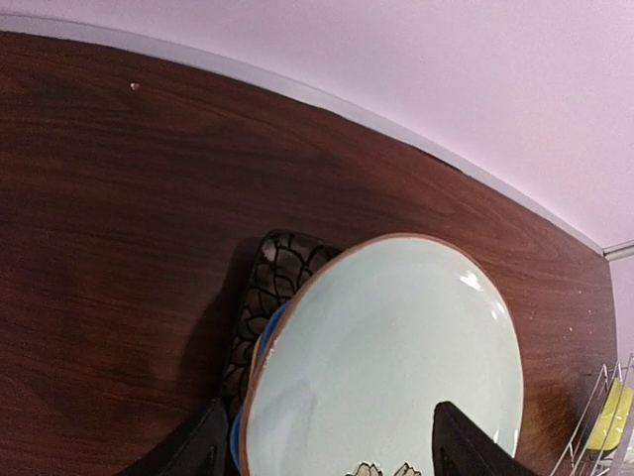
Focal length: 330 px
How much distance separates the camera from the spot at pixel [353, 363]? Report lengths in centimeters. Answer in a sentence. Measured from the camera, the spot at pixel [353, 363] is 14.5 centimeters away.
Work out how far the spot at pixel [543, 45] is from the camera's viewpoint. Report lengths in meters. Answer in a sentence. The spot at pixel [543, 45] lies at roughly 0.195 meters from the camera.
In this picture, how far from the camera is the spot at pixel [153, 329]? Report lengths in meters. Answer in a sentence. The spot at pixel [153, 329] has a depth from the camera of 0.161 meters.
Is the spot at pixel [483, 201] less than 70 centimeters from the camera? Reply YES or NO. YES
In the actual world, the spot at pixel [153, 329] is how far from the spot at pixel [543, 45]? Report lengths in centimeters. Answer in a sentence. The spot at pixel [543, 45] lies at a distance from the spot at pixel [153, 329] of about 34.2 centimeters.
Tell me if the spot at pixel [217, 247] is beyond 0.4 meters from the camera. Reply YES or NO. NO
